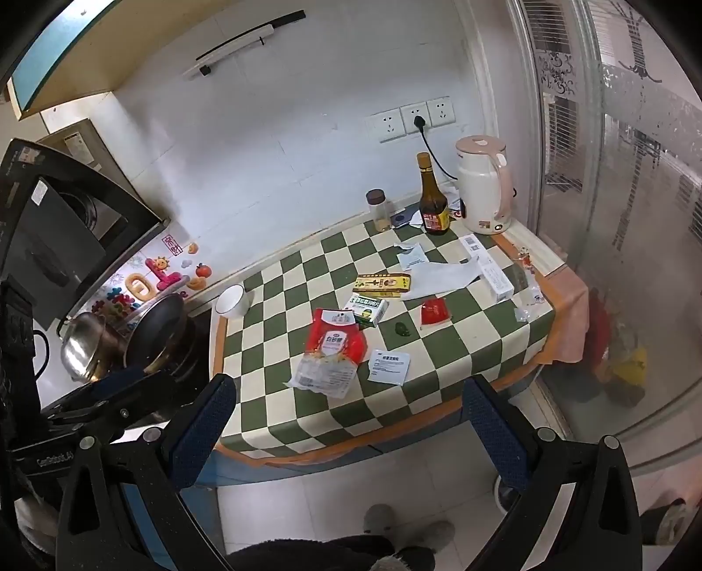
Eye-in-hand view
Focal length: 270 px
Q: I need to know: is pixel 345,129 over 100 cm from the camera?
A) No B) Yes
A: A
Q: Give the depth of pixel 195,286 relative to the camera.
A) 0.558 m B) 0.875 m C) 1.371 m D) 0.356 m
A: B
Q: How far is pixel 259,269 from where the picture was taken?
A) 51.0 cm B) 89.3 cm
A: B
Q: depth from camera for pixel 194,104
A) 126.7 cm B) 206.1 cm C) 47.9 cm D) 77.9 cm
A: C
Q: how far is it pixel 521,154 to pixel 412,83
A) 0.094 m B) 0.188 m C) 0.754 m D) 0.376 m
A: D
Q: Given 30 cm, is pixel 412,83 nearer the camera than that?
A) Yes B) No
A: B
